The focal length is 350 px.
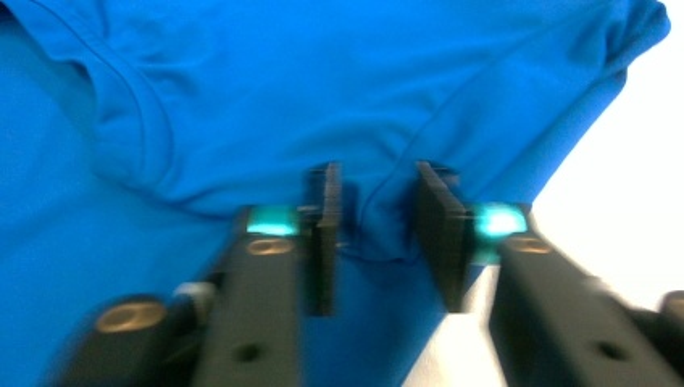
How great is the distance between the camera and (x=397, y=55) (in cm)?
14.4

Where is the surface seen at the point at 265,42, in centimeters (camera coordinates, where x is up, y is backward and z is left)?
(6.7, -15.6, 3.4)

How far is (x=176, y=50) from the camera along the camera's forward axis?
0.158m

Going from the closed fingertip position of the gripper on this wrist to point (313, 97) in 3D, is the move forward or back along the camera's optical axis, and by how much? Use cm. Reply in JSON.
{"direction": "forward", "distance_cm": 3.0}

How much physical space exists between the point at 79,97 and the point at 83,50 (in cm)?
2.0

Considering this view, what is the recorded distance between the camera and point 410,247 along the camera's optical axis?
0.122 metres

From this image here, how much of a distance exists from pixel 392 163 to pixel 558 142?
6.4 cm

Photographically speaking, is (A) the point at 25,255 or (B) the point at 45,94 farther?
(B) the point at 45,94

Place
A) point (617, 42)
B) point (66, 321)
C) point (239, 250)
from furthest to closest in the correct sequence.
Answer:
point (617, 42) > point (66, 321) > point (239, 250)

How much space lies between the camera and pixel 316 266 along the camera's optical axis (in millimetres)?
85

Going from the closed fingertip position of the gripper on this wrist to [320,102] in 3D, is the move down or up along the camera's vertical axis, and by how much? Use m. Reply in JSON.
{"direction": "up", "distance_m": 0.043}

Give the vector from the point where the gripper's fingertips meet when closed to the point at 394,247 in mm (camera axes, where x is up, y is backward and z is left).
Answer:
(-13, -11, -10)

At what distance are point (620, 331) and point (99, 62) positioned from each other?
7.54 inches

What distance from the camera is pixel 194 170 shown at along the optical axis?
131mm

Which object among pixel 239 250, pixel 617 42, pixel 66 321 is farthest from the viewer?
pixel 617 42

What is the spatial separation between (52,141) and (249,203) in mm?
95

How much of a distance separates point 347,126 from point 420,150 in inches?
1.14

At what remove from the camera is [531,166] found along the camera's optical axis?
0.130 metres

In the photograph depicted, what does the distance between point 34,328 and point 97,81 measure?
0.313ft

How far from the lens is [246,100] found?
0.143 meters

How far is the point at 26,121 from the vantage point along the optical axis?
15.1 cm

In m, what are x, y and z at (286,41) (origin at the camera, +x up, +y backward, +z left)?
(0.067, -0.155, 0.024)

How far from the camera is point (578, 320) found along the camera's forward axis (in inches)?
2.12

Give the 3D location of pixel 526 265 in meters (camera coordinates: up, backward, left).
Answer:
(-0.014, -0.067, -0.036)

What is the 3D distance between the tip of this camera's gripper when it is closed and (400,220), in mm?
18

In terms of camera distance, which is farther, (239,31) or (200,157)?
(239,31)

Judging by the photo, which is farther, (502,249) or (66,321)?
(66,321)
